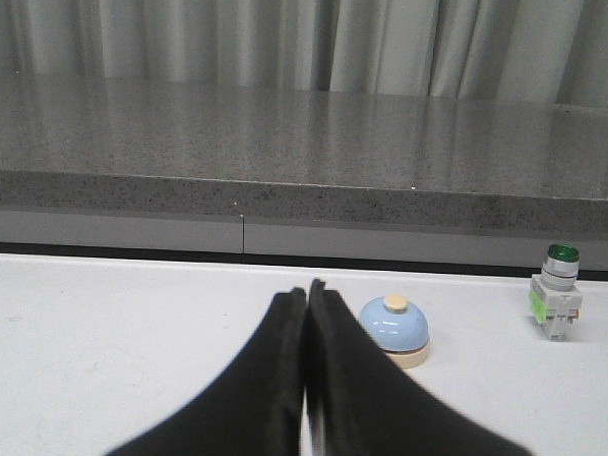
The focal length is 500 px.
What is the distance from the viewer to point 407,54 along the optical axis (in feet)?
3.437

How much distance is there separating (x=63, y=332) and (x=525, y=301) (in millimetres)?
433

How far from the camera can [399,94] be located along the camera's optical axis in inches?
43.14

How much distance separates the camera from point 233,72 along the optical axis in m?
1.096

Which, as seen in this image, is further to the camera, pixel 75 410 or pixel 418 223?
pixel 418 223

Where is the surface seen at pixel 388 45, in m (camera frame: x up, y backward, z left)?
(0.388, -1.050, -0.181)

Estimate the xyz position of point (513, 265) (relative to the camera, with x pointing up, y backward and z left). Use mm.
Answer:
(-40, -547, -228)

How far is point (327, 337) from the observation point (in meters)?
0.096

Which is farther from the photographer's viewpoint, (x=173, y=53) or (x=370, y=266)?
(x=173, y=53)

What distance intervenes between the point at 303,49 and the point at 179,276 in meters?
0.699

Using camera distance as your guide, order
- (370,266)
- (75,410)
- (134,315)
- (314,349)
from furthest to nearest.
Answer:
(370,266)
(134,315)
(75,410)
(314,349)

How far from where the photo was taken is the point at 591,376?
0.409 metres

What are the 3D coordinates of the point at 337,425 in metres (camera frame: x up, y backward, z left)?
(-0.027, -0.070, -0.005)

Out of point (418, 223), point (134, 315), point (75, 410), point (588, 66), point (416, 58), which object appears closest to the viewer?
point (75, 410)

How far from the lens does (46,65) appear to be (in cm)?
108.1

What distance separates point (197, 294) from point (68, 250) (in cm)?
17.4

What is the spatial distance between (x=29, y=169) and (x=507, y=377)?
19.12 inches

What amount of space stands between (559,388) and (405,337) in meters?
0.123

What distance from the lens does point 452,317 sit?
47.8 centimetres

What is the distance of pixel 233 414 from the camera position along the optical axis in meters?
0.069

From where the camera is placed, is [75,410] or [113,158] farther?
[113,158]

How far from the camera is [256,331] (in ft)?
0.331

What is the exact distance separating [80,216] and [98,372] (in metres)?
0.206
